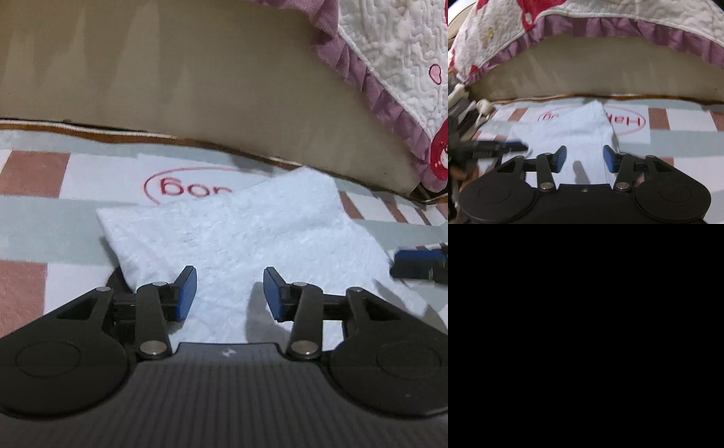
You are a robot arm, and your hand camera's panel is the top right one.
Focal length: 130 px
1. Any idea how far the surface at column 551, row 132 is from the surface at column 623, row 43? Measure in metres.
0.256 metres
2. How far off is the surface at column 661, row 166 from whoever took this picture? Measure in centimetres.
Looks like 7.4 centimetres.
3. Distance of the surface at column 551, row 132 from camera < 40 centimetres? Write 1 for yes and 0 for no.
1
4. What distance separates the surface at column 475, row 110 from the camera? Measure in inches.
It's 16.4 inches away.
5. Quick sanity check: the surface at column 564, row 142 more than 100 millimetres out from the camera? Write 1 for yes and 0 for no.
1
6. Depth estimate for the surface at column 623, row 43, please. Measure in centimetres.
Somewhere near 23.5 centimetres.
